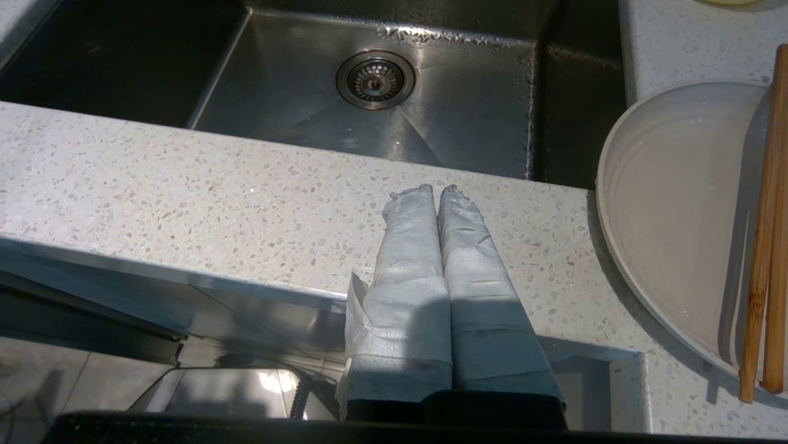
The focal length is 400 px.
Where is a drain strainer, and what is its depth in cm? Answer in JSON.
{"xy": [376, 76], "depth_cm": 60.3}
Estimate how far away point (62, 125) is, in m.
0.29
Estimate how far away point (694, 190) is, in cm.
25.1
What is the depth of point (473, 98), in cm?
58.2
